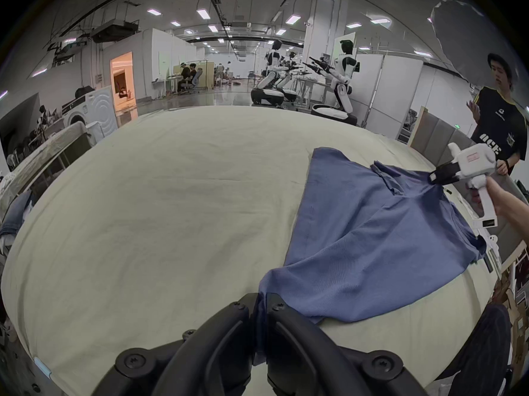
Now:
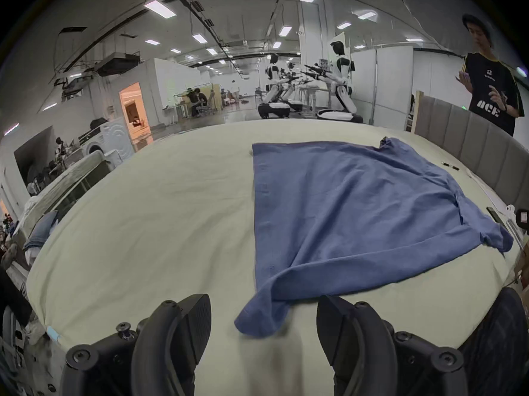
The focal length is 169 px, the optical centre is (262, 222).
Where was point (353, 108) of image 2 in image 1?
[350, 108]
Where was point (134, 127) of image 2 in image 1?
[120, 98]
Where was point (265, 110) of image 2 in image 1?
[259, 96]
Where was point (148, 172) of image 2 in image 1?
[132, 157]
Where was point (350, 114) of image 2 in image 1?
[345, 114]
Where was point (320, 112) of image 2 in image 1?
[315, 106]
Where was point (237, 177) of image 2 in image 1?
[246, 183]
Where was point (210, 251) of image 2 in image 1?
[230, 292]
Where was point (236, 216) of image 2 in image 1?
[255, 242]
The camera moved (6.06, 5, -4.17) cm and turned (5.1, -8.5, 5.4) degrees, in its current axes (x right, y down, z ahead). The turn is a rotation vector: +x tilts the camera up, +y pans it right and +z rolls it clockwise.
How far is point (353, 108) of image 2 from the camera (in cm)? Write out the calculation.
Same point in image 1: (350, 108)
Lens distortion: too large to triangulate
Depth by eye ≈ 198.9 cm
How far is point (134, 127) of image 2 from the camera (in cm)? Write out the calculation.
Same point in image 1: (120, 98)
Lens distortion: too large to triangulate
Depth by eye ≈ 518.7 cm
